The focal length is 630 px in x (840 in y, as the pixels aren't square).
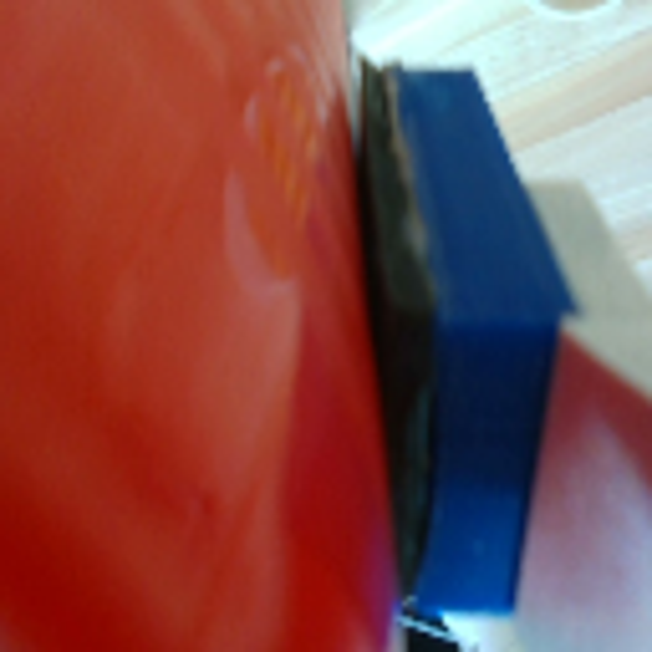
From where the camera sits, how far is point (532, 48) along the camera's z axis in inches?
14.37

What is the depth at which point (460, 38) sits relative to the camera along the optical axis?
0.362 metres

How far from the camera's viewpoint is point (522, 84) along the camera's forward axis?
0.375 meters

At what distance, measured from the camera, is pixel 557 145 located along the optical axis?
0.392m

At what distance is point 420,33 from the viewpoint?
1.181 ft

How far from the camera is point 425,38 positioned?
1.187 feet

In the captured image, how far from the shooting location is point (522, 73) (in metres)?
0.372

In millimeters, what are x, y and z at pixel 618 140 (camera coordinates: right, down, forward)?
(181, -86, 394)

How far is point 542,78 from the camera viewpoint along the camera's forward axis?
0.374m

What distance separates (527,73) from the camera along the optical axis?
1.222 feet
